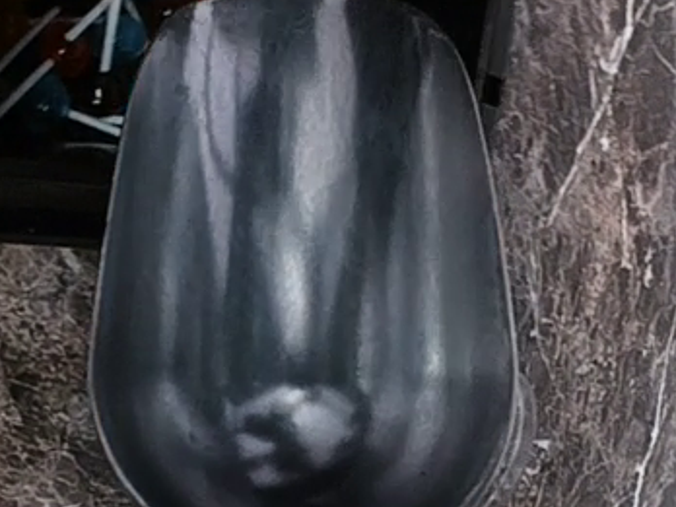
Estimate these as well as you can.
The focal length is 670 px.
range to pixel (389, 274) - 10.3 cm
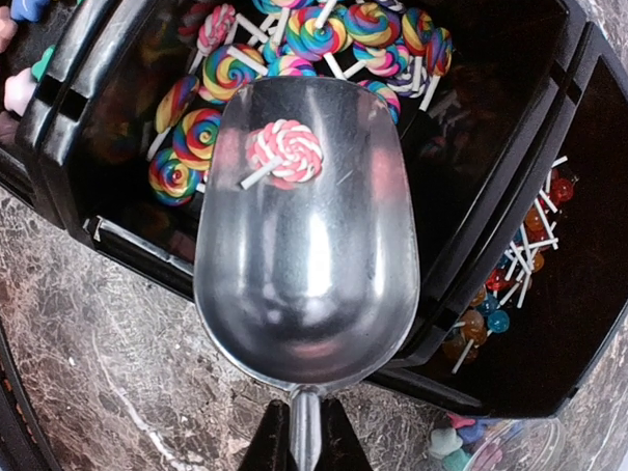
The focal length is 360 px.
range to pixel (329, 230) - 9.7 cm
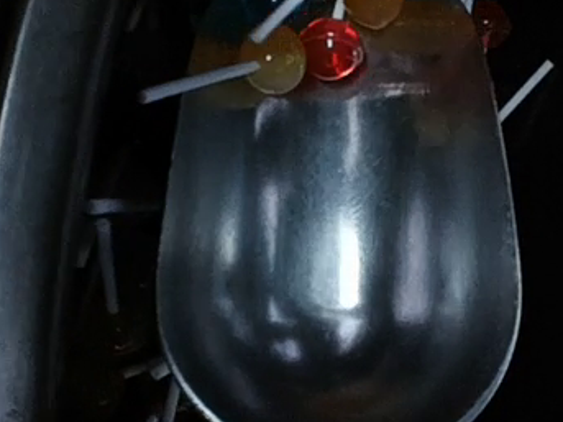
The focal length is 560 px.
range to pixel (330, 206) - 11.2 cm
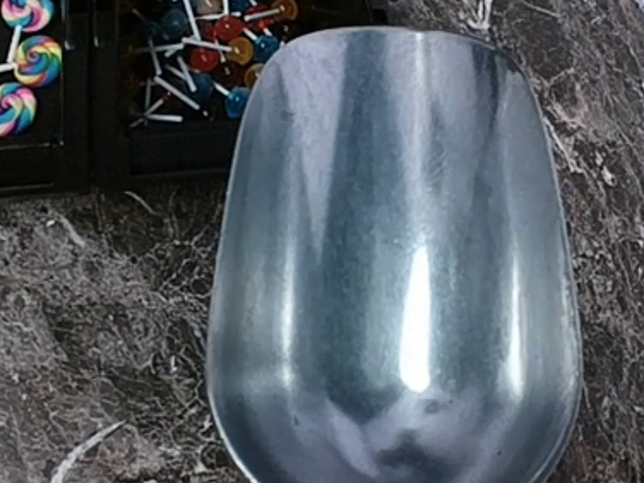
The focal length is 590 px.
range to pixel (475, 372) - 10.1 cm
